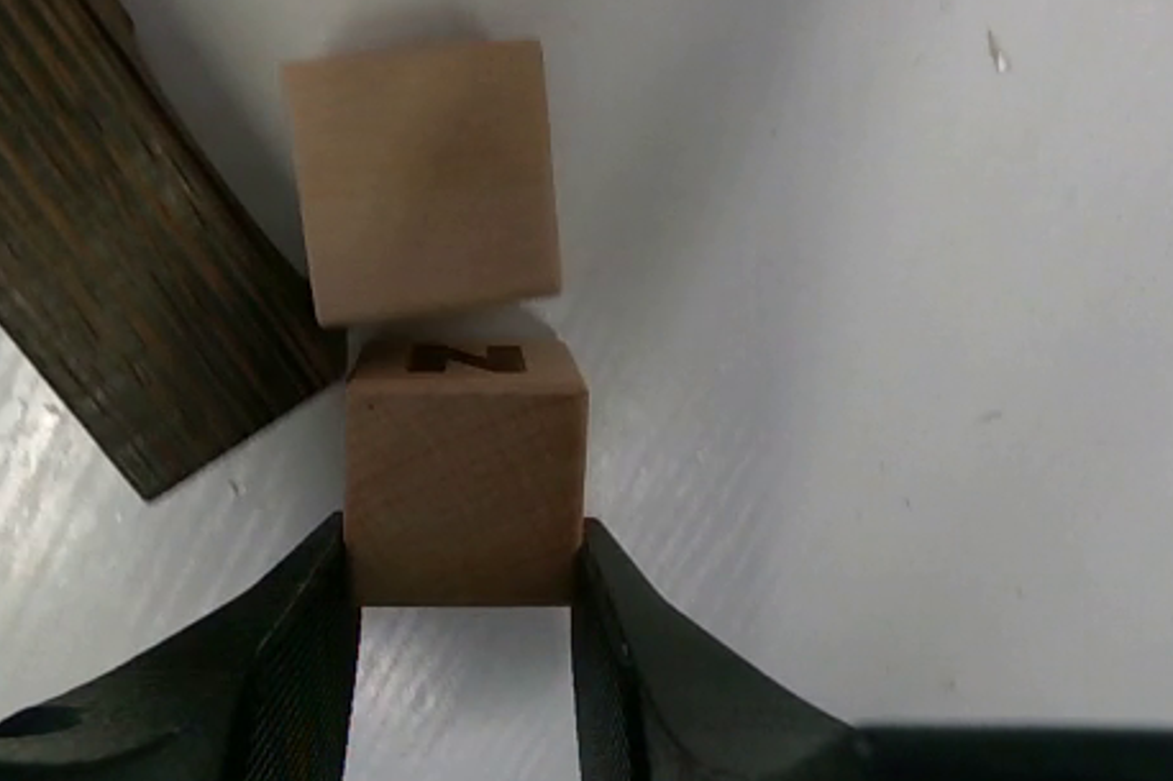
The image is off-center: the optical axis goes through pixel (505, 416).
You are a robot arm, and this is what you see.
[request] pos of the dark brown cuboid relative to cam, x right, y down, z forward, in centimeters
[reply] (-4.9, -2.3, 11.1)
